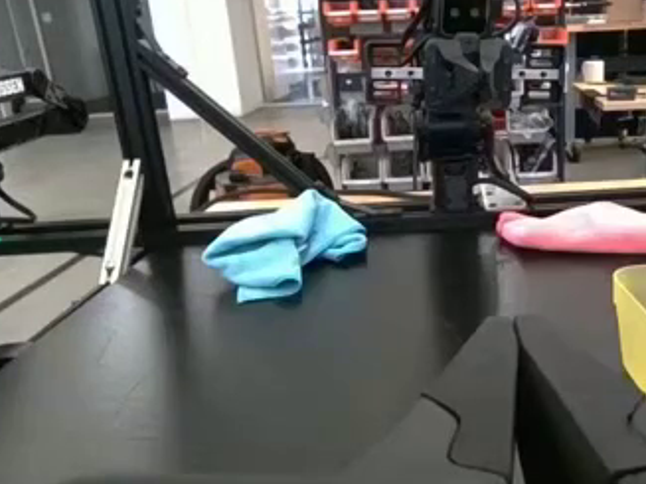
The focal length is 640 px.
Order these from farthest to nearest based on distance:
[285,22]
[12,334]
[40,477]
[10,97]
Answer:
1. [285,22]
2. [12,334]
3. [10,97]
4. [40,477]

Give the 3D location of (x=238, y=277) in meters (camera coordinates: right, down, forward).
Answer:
(-0.075, 0.033, 0.625)

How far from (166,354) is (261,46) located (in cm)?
462.4

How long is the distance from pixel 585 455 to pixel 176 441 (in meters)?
0.39

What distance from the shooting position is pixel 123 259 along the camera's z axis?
0.72 meters

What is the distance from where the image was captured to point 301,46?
4.78 meters

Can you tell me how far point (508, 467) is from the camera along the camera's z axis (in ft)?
0.19

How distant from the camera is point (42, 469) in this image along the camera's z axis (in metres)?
0.41

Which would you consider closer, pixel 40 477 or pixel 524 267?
pixel 40 477

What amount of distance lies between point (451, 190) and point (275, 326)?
0.950ft

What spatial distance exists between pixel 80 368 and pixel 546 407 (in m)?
0.50

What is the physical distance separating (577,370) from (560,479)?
0.01m

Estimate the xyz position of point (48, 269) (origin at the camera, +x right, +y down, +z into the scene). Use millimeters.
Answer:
(-1282, 130, 3370)

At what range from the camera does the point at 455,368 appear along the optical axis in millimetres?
82

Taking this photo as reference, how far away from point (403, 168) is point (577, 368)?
2234mm

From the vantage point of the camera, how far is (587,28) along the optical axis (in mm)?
3004

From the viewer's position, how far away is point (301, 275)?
2.003ft

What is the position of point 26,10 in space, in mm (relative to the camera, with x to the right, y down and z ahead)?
(-2058, -1644, 4984)

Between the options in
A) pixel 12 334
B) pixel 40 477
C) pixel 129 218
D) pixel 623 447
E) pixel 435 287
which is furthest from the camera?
pixel 12 334

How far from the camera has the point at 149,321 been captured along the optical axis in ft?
1.95

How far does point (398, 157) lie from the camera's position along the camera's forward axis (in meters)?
2.27

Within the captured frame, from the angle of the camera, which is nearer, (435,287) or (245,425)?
(245,425)
